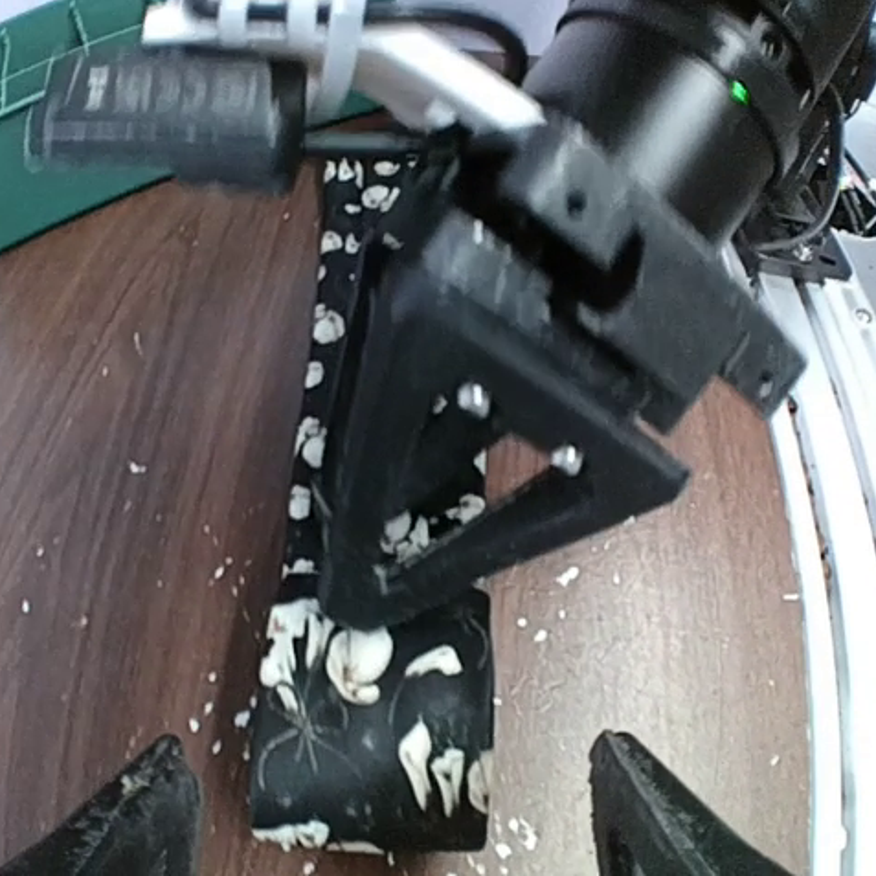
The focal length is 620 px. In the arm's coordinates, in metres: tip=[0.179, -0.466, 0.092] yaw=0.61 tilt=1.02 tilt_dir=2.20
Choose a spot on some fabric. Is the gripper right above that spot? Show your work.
Fabric: pixel (371, 742)
Spot straight below the gripper: (399, 780)
Gap right in the image ≈ -0.006 m
Gap up in the image ≈ 0.008 m
Image right, in the arm's axes = (cos(yaw), sin(yaw)) = (cos(0.61), sin(0.61)) = (0.820, 0.573)
Image up, in the arm's axes = (-sin(yaw), cos(yaw)) = (-0.573, 0.820)
Move = gap right · image right + gap up · image up = -0.006 · (0.820, 0.573) + 0.008 · (-0.573, 0.820) = (-0.010, 0.003) m
Goal = tip + move = (0.179, -0.466) + (-0.010, 0.003) = (0.169, -0.463) m
Distance to move = √((-0.010)² + 0.003²) = 0.010 m
Lined up (within 0.02 m)? 0.010 < 0.02, so yes
